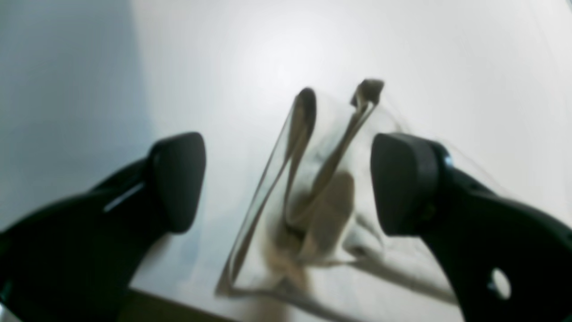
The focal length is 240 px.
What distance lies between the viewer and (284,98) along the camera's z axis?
15.2cm

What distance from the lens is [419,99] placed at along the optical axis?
195mm

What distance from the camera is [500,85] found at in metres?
0.24

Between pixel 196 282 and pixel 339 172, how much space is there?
0.10m

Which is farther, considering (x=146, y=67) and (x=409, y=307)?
(x=409, y=307)

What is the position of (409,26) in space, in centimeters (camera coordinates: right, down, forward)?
(9.6, -11.2, 19.6)

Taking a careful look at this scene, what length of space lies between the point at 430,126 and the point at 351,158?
88 mm

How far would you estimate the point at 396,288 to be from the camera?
0.17 m

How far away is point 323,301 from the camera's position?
5.91 inches

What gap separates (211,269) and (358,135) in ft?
0.39

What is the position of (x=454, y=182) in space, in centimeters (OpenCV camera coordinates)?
(4.5, 0.5, 6.6)

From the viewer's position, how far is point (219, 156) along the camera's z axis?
0.442 ft

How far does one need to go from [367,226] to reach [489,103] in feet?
0.60

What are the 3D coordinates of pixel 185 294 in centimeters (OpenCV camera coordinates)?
(-5.4, 6.7, 12.4)

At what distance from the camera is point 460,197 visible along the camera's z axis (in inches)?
2.50

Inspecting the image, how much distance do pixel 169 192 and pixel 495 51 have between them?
12.50 inches

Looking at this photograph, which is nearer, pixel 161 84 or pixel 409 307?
pixel 161 84

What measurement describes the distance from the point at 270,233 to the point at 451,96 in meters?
0.19

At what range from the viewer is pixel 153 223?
73mm

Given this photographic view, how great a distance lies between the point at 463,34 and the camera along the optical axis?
22.2cm

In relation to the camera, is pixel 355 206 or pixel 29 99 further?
pixel 355 206
